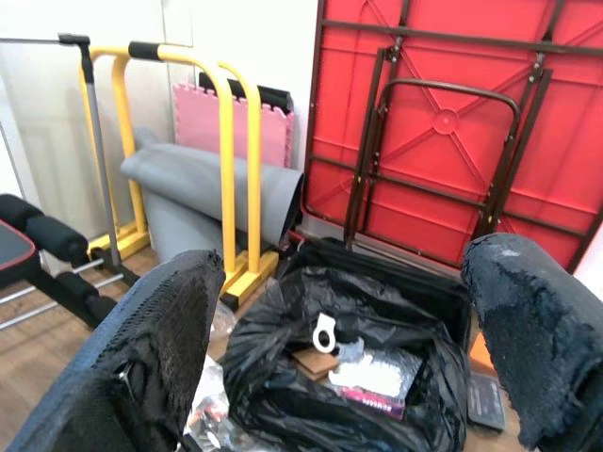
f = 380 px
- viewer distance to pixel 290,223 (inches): 53
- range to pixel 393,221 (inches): 48
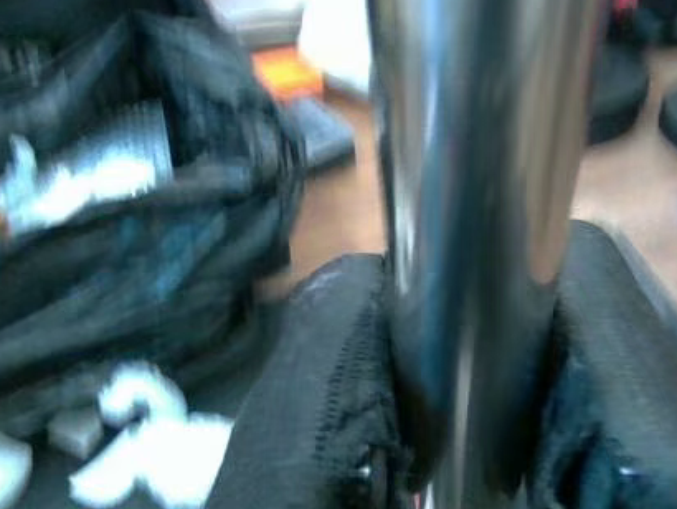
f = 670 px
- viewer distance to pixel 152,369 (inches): 23
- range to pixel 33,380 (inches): 22
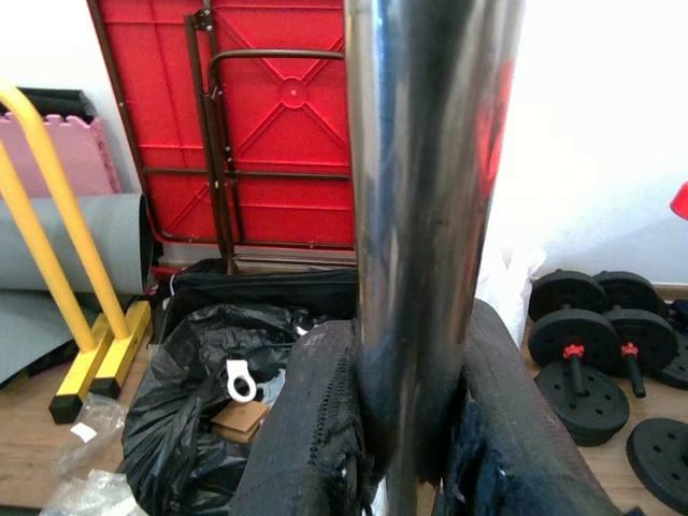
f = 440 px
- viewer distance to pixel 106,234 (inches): 41
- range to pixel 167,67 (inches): 39
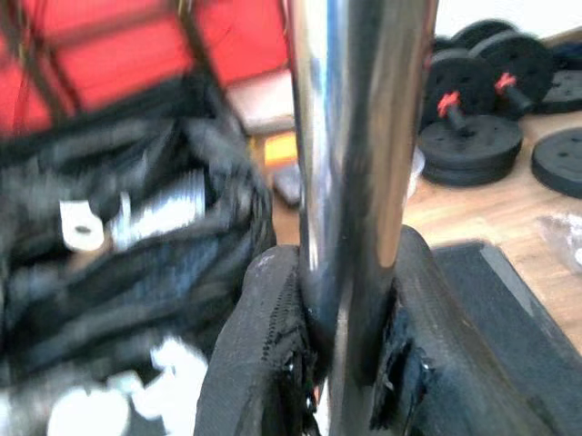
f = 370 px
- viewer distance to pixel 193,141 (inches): 24
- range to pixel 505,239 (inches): 24
